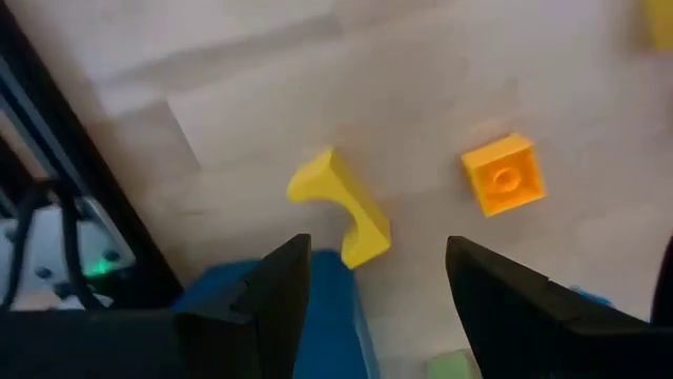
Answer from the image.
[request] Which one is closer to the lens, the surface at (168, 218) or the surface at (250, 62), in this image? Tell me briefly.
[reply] The surface at (250, 62).
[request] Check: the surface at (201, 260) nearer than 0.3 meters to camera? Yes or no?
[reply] yes
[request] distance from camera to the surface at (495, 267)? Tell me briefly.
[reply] About 0.080 meters from the camera.
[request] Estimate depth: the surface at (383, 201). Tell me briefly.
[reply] 0.213 meters, roughly.
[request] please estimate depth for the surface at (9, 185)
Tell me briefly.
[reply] 0.209 meters.
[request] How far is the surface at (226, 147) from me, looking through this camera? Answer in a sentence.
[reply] I'd say 0.206 meters.
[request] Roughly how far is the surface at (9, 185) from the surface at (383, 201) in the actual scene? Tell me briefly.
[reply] Close to 0.232 meters.
